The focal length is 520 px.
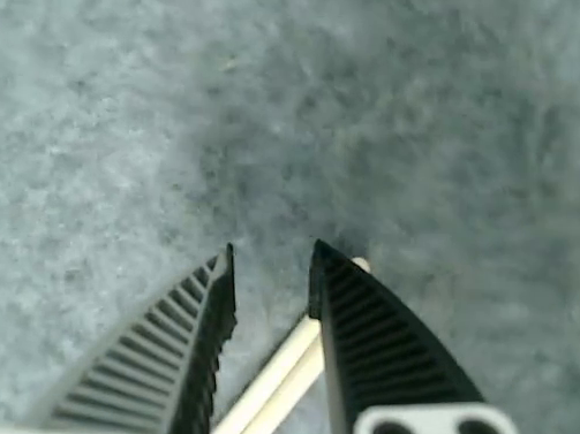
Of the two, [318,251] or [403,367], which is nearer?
[403,367]

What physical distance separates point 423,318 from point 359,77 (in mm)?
60

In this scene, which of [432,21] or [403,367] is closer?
[403,367]

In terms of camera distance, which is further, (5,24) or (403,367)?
(5,24)

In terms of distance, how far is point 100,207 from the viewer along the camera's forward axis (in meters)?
0.127

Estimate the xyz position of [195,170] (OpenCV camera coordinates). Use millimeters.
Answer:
(-23, -11, 123)

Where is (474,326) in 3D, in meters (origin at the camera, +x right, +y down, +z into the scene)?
(0.045, 0.027, 0.128)

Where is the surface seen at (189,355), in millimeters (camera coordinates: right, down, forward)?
(-18, 24, 93)

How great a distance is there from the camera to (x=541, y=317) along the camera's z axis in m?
0.127

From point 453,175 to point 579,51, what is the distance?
0.038 meters

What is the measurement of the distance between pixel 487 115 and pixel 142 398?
9.2cm

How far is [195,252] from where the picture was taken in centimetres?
12.8

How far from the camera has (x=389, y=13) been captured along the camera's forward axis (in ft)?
0.373

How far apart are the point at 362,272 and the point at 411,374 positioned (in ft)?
0.099

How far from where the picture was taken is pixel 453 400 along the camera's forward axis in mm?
82

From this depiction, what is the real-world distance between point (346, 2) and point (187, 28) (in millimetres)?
36

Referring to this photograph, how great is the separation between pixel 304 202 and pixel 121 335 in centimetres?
5.1

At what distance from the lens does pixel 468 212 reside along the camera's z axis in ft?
0.402

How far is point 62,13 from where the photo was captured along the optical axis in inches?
4.61

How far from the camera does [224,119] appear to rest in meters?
0.120

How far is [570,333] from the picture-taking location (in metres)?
0.128
